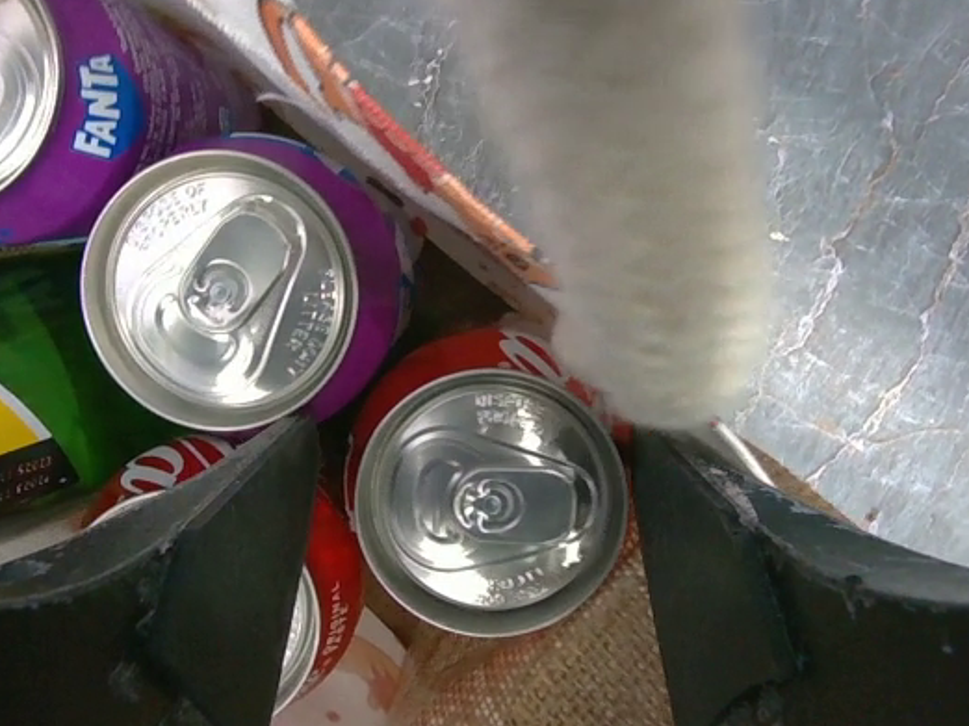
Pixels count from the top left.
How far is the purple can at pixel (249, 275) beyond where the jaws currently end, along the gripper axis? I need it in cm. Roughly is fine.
About 2cm.

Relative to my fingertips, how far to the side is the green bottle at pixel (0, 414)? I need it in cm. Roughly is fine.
Probably 9cm to the left.

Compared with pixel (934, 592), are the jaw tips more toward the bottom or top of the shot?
The jaw tips are nearer the top of the shot than pixel (934, 592).

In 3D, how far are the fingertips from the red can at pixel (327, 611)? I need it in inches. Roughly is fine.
The gap is 2in.

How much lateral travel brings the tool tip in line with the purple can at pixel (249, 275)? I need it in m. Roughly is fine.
0.04m to the left, approximately.

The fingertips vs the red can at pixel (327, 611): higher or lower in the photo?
The fingertips are higher in the photo.

